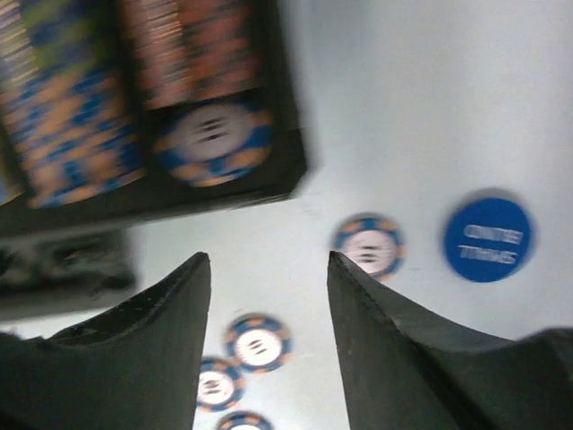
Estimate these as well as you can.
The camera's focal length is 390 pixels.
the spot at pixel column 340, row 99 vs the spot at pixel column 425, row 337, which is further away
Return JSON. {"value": "spot at pixel column 340, row 99"}
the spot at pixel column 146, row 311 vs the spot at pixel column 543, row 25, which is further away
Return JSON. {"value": "spot at pixel column 543, row 25"}
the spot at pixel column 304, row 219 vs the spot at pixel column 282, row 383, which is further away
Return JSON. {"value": "spot at pixel column 282, row 383"}
